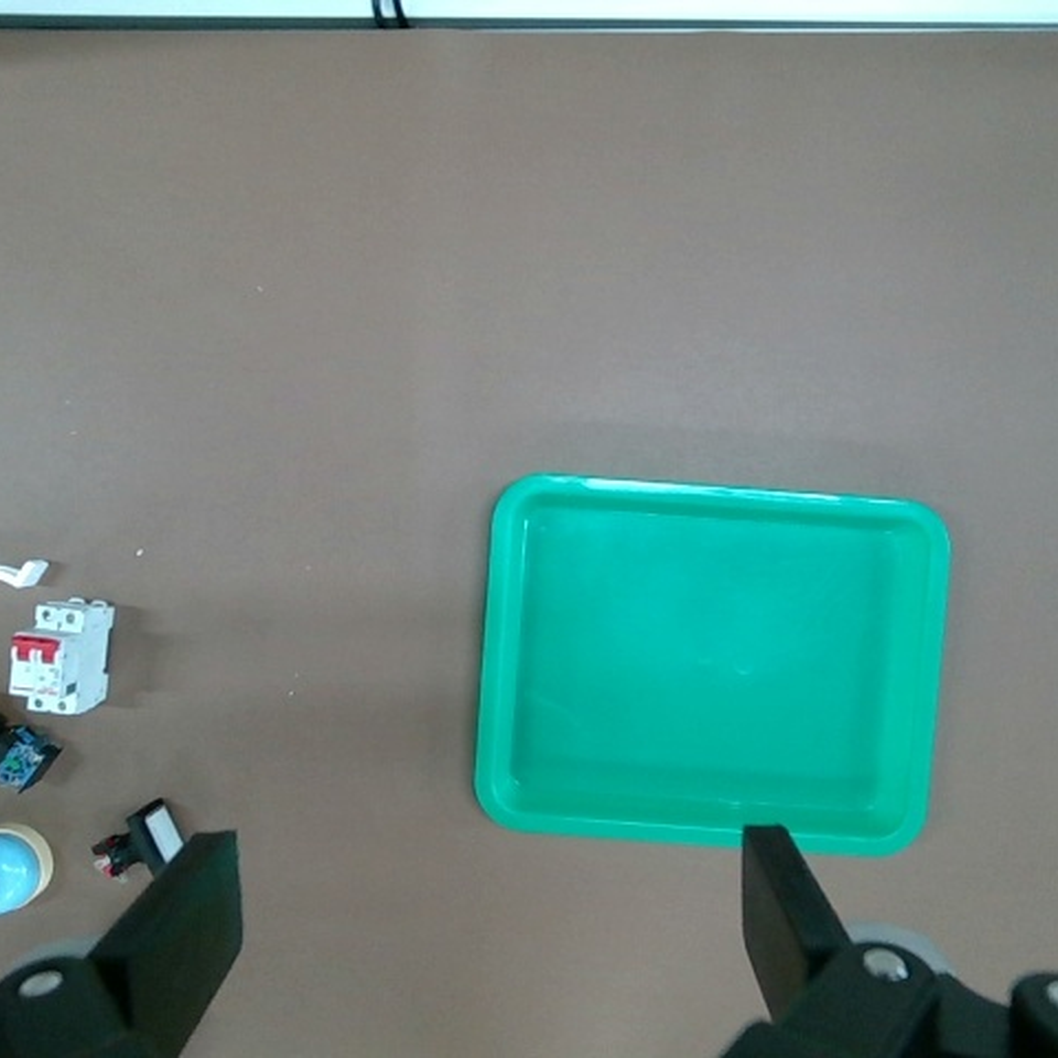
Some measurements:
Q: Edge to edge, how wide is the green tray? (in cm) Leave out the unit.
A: 34
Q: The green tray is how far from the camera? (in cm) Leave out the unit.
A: 65
